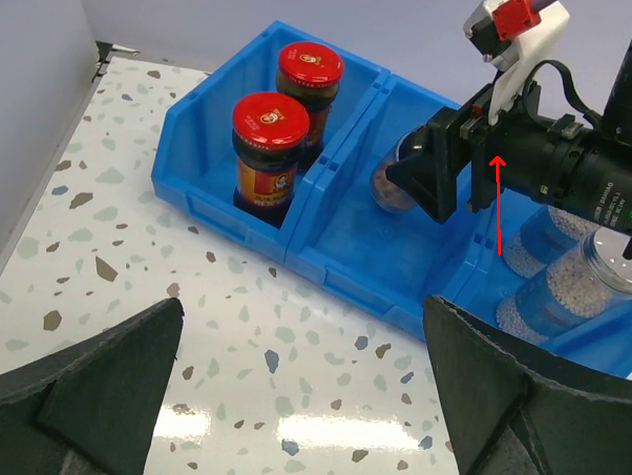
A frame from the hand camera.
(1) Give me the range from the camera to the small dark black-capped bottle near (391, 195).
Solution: Around 426 millimeters.
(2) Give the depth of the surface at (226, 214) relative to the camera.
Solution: Around 392 millimeters.
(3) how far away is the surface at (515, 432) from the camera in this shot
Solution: Around 78 millimeters.
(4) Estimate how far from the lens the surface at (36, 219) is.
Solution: Around 414 millimeters.
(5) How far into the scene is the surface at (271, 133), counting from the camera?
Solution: Around 340 millimeters.
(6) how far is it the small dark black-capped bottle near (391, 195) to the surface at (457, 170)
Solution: Around 110 millimeters.
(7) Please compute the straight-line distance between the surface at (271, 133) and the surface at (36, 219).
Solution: Around 264 millimeters.
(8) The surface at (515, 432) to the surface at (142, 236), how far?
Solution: Around 409 millimeters.
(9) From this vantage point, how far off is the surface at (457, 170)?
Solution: Around 321 millimeters.
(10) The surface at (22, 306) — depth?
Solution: Around 366 millimeters.
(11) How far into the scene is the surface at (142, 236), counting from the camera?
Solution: Around 422 millimeters.
